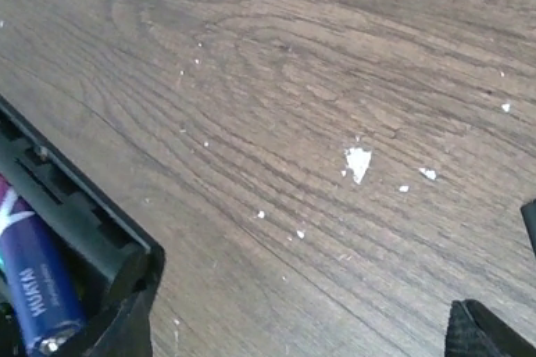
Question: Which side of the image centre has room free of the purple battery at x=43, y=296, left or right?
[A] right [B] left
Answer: [A] right

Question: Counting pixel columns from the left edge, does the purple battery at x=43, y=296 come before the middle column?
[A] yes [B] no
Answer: [A] yes

